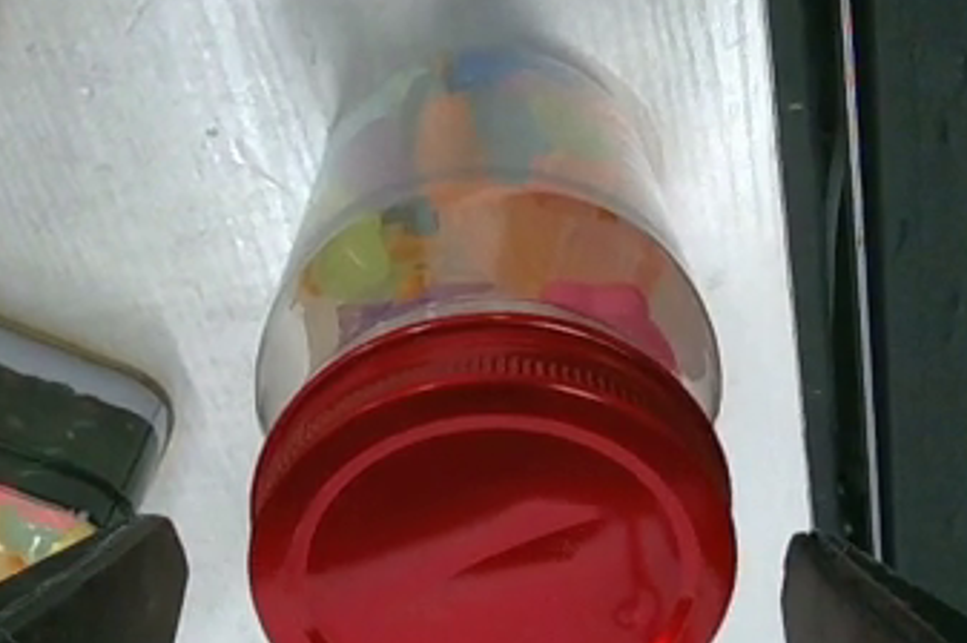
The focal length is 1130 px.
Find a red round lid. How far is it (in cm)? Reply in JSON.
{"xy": [494, 555], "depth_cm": 14.0}
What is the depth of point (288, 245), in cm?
26.1
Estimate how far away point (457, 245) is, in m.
0.156
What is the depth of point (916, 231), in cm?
26.5
